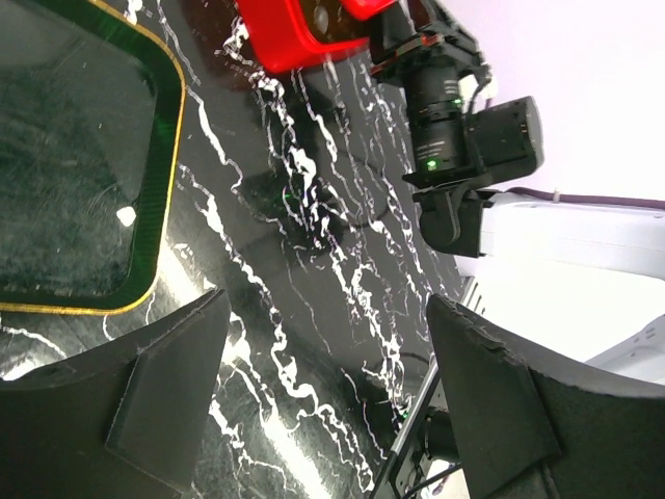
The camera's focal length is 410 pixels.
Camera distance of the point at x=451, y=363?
12.5 cm
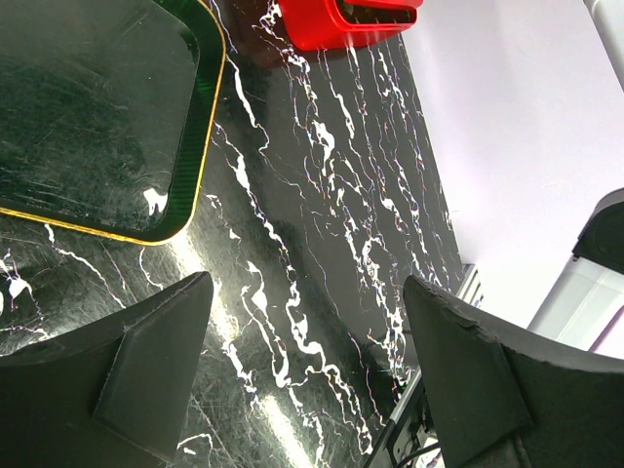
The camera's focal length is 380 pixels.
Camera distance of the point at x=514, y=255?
69.4 cm
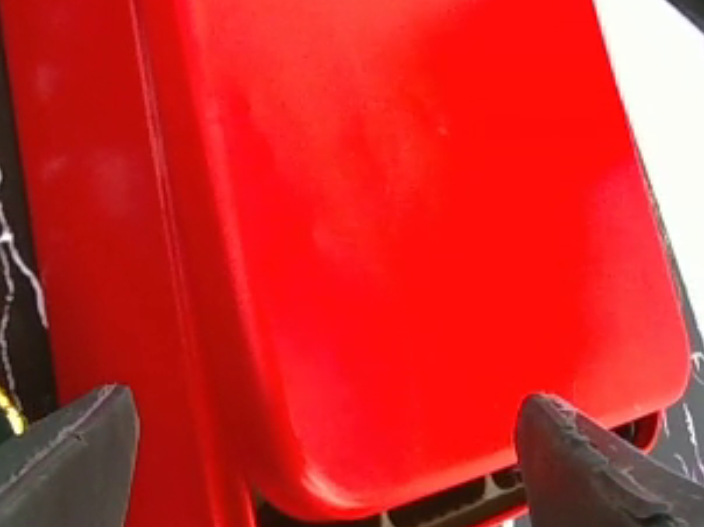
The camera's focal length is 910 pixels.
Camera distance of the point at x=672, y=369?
28.2 cm
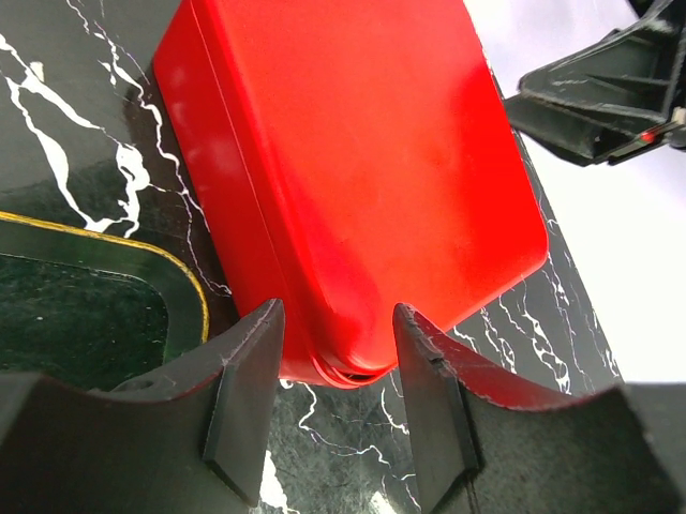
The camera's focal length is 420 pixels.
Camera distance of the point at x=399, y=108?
18.8 cm
